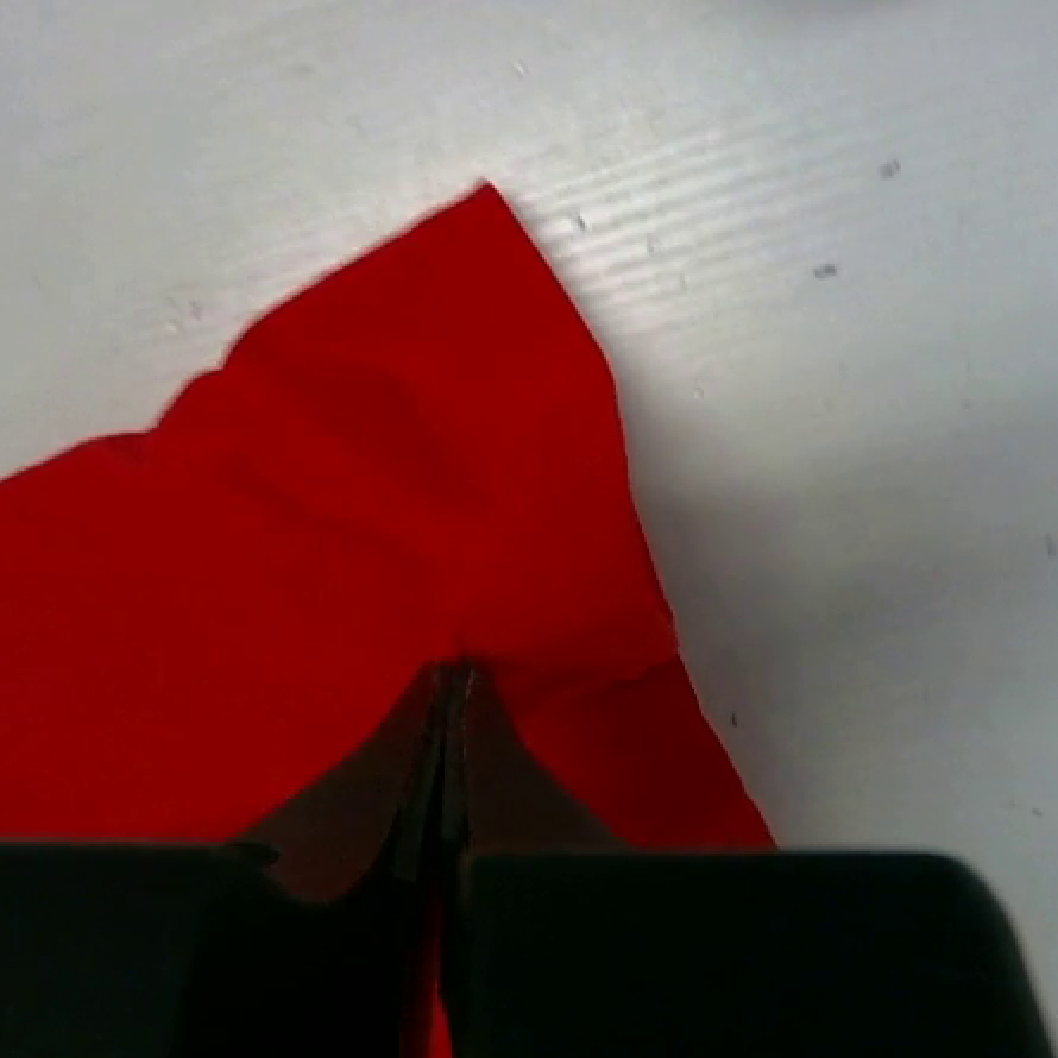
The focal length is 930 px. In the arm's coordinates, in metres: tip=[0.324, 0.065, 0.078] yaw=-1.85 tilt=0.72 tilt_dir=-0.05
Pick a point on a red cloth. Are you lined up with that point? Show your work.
Red cloth: at (139, 640)
Where the gripper would land if lowered vertically: (514, 616)
Gap right in the image ≈ -0.096 m
Gap up in the image ≈ -0.014 m
Image right, in the arm's axes = (cos(yaw), sin(yaw)) = (cos(-1.85), sin(-1.85)) = (-0.276, -0.961)
Image up, in the arm's axes = (-sin(yaw), cos(yaw)) = (0.961, -0.276)
Move = gap right * image right + gap up * image up = -0.096 * (-0.276, -0.961) + (-0.014) * (0.961, -0.276) = (0.013, 0.096) m
Target = tip + move = (0.324, 0.065) + (0.013, 0.096) = (0.337, 0.161) m
Distance to move = sqrt(0.013^2 + 0.096^2) = 0.097 m
Lined up (within 0.02 m)? 0.097 >= 0.02, so no
